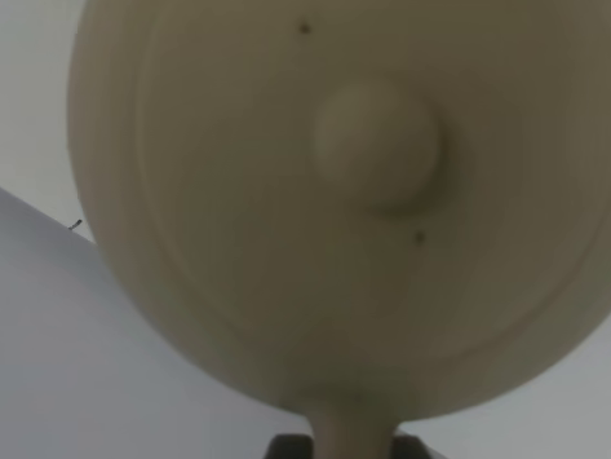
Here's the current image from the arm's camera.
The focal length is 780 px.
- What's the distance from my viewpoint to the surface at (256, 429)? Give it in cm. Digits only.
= 36.3
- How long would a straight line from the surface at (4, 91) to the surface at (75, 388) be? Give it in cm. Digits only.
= 13.4
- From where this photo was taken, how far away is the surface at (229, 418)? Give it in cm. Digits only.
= 35.9
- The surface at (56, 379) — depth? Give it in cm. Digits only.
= 33.3
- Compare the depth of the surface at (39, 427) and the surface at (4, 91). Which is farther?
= surface at (39, 427)
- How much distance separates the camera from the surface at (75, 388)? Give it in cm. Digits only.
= 33.7
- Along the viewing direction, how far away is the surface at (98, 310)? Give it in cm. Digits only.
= 32.7
